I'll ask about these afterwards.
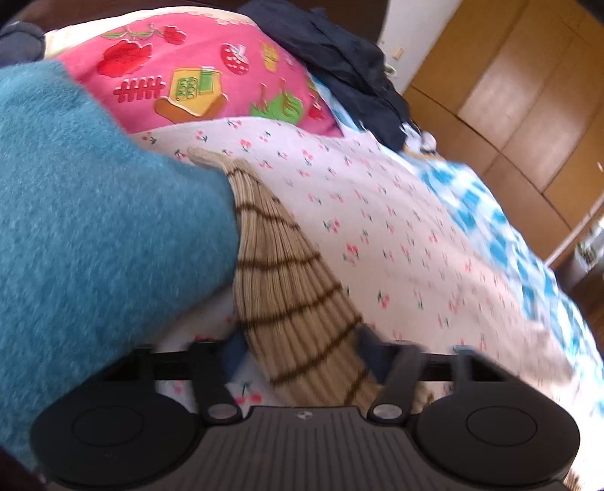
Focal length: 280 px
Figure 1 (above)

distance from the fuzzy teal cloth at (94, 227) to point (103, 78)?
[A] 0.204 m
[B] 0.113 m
[A] 0.204 m
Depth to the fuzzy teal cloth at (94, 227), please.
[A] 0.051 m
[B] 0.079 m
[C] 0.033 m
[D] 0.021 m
[B] 0.079 m
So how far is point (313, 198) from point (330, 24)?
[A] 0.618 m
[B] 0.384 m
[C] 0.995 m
[B] 0.384 m
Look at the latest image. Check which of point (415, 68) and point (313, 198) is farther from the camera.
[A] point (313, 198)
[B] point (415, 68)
[B] point (415, 68)
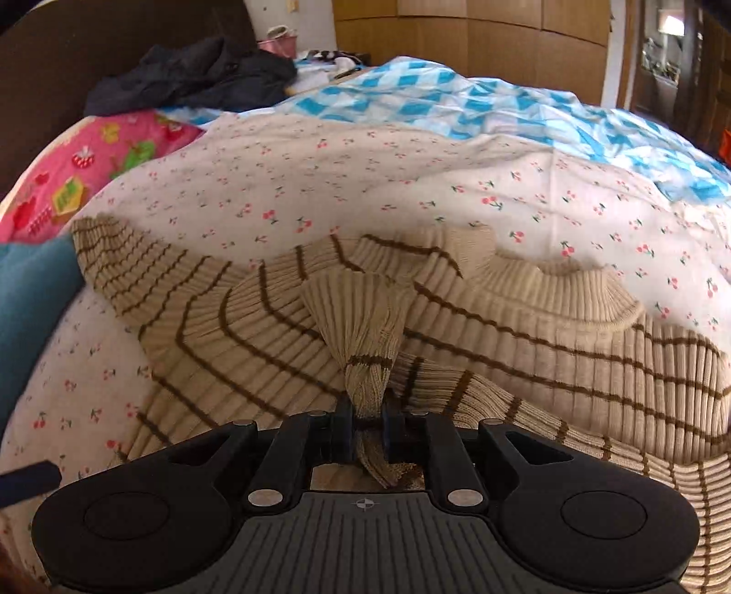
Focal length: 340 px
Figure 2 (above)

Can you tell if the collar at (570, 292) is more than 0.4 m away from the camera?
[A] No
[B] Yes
[A] No
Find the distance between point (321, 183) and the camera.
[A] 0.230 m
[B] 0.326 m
[B] 0.326 m
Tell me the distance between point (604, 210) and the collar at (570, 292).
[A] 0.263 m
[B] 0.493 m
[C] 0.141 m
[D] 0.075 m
[C] 0.141 m
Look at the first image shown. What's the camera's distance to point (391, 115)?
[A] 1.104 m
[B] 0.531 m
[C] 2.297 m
[B] 0.531 m
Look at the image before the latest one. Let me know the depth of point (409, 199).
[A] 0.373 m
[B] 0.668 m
[A] 0.373 m
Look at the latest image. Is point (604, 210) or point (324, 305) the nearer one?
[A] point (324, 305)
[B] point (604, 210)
[A] point (324, 305)
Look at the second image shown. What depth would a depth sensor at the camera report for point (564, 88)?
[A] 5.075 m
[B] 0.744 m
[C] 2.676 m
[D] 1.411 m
[D] 1.411 m
